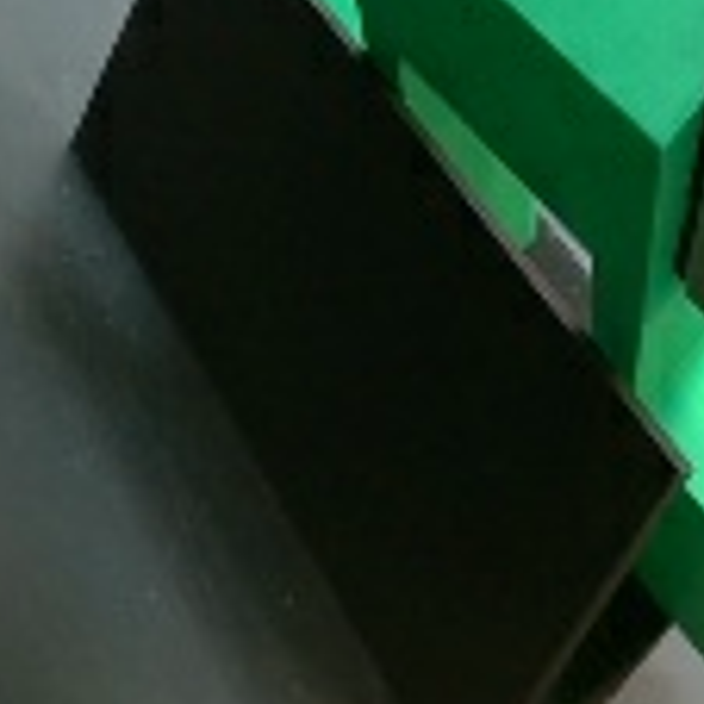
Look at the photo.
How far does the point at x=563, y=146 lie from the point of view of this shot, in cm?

Approximately 12.4 centimetres.

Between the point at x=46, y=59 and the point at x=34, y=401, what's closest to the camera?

The point at x=34, y=401 is in front.

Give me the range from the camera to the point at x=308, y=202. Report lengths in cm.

Depth: 16.0 centimetres.

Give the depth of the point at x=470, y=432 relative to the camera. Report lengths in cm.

The point at x=470, y=432 sits about 14.1 centimetres away.

